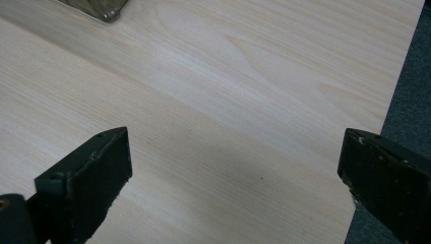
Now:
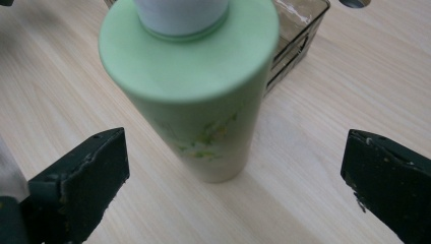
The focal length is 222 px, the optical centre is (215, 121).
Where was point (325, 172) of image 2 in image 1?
[241, 54]
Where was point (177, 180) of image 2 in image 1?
[43, 119]
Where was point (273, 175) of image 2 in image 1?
[176, 75]
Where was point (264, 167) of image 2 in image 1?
[163, 68]
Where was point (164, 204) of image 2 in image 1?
[30, 156]
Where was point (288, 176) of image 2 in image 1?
[195, 71]
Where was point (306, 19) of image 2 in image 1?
out of view
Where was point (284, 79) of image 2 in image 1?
out of view
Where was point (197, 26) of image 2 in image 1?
out of view
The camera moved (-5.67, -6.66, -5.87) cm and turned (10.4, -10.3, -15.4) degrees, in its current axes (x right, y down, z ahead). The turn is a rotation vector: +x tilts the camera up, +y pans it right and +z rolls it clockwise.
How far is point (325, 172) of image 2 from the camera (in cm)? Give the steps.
Same point in image 1: (241, 54)
Lens distortion: small
Without the rotation = (241, 54) rotated by (-10.4, 10.3, 15.4) degrees = (293, 108)
Shift in y = 108 - 172 = -64 px
Pixels from centre = 108 - 121 = -13 px
Depth = (focal length * move down - pixels from centre * move ahead) / shift = (222 * (-6.66) - (-13) * (-5.87)) / (-64) = (-1478.52 - 76.31) / (-64) = -1554.83 / (-64) = 24.3 cm
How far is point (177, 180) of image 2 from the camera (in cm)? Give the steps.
Same point in image 1: (43, 119)
Lens distortion: small
Without the rotation = (43, 119) rotated by (-10.4, 10.3, 15.4) degrees = (100, 121)
Shift in x = 100 - 177 = -77 px
Pixels from centre = 100 - 215 = -115 px
Depth = (focal length * move right - pixels from centre * move ahead) / shift = (222 * (-5.67) - (-115) * (-5.87)) / (-77) = (-1258.74 - 675.05) / (-77) = -1933.79 / (-77) = 25.1 cm
